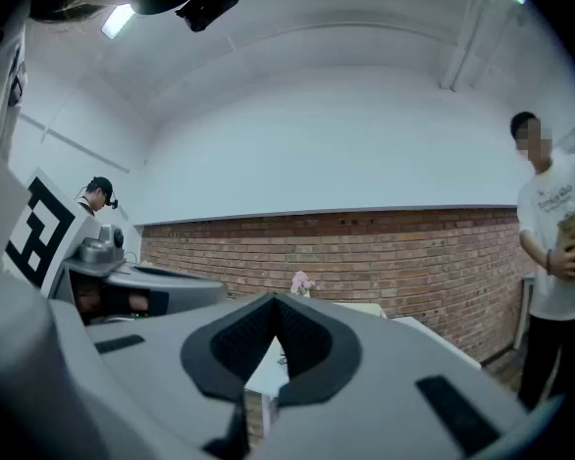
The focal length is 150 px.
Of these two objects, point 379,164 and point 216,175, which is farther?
point 216,175

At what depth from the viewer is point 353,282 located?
0.851 meters

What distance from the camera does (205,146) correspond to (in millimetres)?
1121

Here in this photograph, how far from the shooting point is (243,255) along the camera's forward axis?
1.049 m

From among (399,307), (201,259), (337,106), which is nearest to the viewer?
(399,307)

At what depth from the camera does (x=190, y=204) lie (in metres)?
1.061

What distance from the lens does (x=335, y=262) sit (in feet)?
2.954

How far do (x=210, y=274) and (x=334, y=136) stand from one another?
1.375m

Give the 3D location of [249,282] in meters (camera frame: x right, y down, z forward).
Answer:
(-0.264, 0.377, 1.002)

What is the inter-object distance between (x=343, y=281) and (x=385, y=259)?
0.962ft

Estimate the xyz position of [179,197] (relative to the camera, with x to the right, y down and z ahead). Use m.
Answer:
(-0.959, -0.281, 1.109)

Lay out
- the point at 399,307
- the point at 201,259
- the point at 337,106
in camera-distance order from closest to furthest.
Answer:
1. the point at 399,307
2. the point at 337,106
3. the point at 201,259

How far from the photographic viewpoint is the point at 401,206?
0.743 meters

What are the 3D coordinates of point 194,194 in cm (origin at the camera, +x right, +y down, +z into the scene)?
(-75.6, -28.5, 106.4)

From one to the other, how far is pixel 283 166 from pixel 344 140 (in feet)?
1.478

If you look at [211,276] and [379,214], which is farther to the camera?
[211,276]

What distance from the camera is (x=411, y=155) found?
0.750 metres

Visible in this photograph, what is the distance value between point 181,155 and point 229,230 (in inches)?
38.78

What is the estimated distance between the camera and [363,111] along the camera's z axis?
2.815 ft

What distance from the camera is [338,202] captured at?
818 millimetres

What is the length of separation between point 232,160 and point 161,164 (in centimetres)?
107.8

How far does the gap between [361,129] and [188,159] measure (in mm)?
1485

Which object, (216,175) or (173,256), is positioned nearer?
(216,175)
